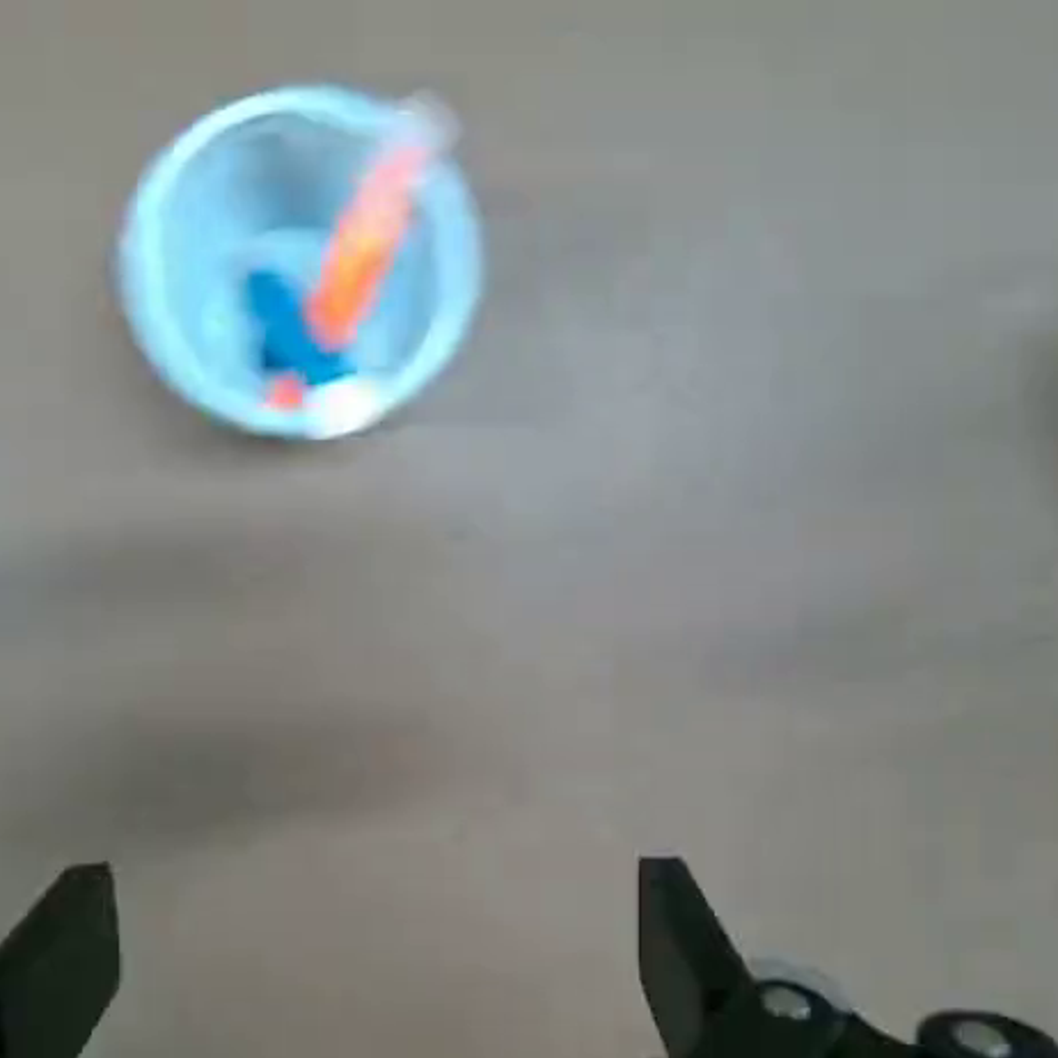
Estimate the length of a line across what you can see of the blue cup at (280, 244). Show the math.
Real span: about 9.3 cm
Edge pixels: (176, 140), (422, 386)
Apparent span = sqrt((422 - 176)^2 + (386 - 140)^2) = 348 px
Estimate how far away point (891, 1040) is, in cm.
9.7
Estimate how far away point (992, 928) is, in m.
0.371
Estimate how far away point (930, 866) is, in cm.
36.8
